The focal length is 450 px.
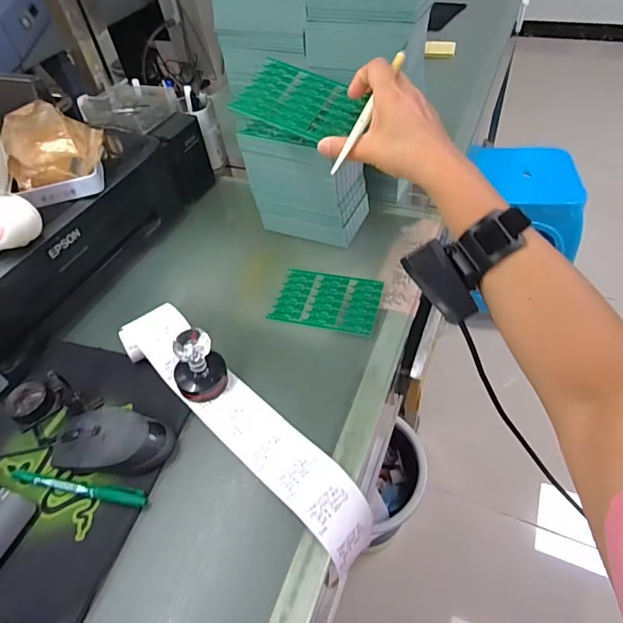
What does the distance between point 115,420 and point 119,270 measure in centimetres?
24.9

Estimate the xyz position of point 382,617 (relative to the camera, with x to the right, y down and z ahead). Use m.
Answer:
(0.178, 0.761, 1.134)

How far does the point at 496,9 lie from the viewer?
119.0 centimetres

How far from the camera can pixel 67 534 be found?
0.40 meters

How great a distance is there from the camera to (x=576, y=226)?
1123 millimetres

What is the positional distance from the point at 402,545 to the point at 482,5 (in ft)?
4.81

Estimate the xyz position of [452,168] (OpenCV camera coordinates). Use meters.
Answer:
(0.117, -0.119, 0.370)

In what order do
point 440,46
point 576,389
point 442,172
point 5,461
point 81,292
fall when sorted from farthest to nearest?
point 440,46
point 81,292
point 5,461
point 442,172
point 576,389

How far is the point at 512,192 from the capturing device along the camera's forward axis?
1226 mm

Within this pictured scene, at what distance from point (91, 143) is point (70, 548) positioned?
1.416ft

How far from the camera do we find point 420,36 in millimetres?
528

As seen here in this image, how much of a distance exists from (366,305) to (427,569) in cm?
91.5

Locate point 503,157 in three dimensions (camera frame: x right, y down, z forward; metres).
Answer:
(0.551, -0.442, 1.269)

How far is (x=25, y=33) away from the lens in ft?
4.23

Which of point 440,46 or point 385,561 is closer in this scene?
point 440,46

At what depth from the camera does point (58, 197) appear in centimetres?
52.1

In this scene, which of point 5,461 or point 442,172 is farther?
point 5,461

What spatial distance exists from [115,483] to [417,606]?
1007 mm

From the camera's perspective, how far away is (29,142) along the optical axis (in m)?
0.53

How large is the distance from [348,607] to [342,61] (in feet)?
3.98

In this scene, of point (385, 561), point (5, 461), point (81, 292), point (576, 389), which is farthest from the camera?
point (385, 561)

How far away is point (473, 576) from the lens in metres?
1.09

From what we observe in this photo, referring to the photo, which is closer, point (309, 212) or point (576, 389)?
point (576, 389)
